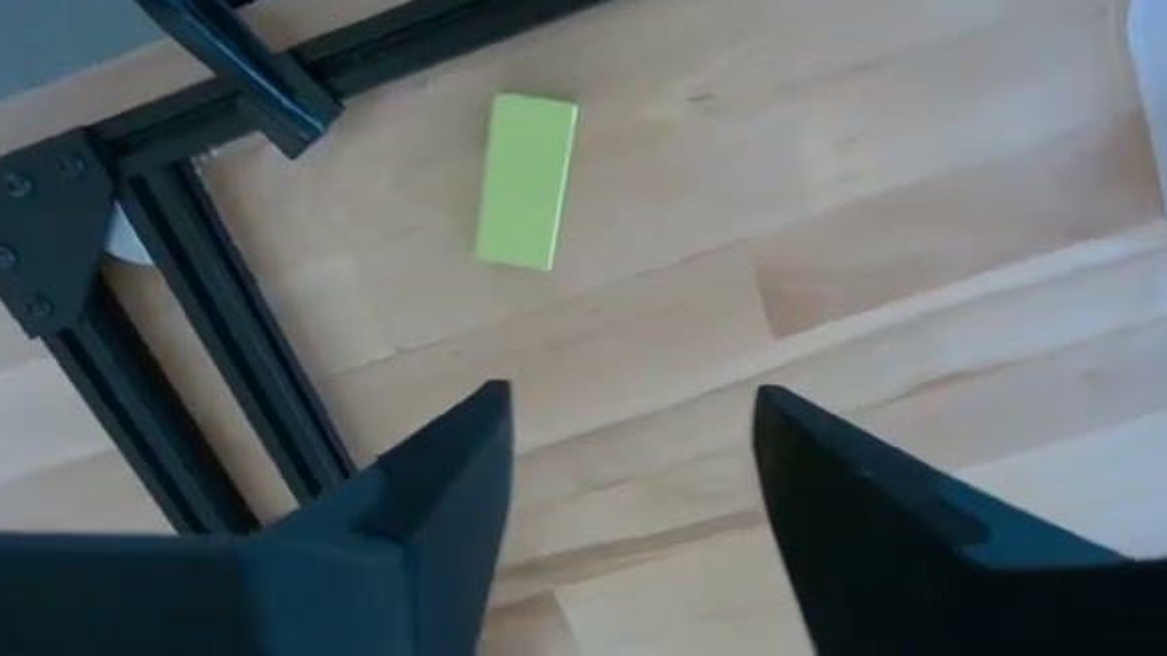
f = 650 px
Actual length of the light green block, please. Report lengths in cm.
approximately 6.0 cm
How wide must the gripper open to fit around the light green block? Report lengths in cm.
approximately 2.9 cm
What's the camera depth reading for the light green block? Report lengths in cm.
approximately 23.2 cm
